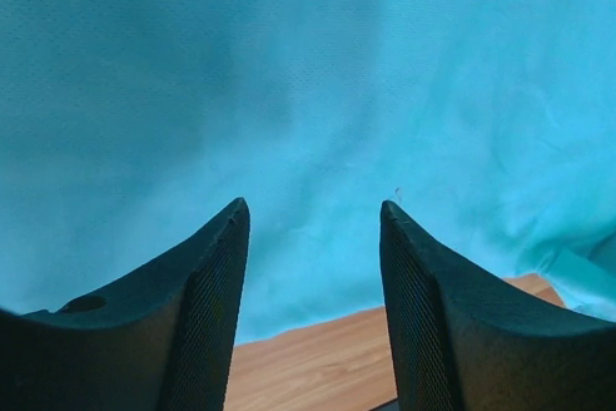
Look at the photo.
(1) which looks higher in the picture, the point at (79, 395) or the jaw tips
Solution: the jaw tips
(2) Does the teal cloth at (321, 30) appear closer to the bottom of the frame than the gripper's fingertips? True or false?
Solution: false
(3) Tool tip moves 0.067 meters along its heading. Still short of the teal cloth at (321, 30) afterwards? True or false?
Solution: false
